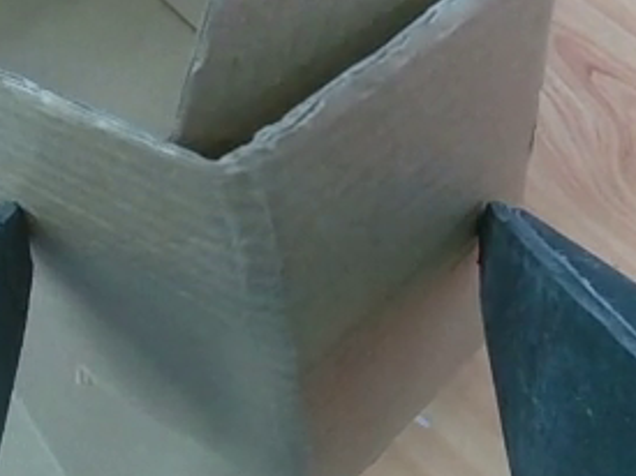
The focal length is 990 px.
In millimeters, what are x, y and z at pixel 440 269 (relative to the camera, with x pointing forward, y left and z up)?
(145, -17, -4)

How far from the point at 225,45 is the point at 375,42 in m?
0.021

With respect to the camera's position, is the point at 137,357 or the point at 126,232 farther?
the point at 137,357

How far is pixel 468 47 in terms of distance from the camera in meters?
0.118

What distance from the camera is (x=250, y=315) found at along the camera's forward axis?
12.0 cm

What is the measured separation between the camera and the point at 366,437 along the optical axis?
0.155 m

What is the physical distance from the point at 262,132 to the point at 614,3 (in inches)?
15.28

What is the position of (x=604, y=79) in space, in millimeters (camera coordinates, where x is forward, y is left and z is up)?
(439, -125, 70)

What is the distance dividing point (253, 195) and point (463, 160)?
0.039m

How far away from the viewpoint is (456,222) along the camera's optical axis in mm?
140

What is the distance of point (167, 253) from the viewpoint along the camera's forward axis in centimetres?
12.0

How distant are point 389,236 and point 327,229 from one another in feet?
0.046

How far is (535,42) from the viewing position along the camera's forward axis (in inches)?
5.13

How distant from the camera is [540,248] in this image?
0.409ft

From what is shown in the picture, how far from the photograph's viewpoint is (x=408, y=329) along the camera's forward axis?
146mm

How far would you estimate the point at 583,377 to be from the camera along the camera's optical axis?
0.099 m

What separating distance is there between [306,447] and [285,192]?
0.159ft

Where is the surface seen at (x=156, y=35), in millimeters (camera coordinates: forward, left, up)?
(240, 40, 50)
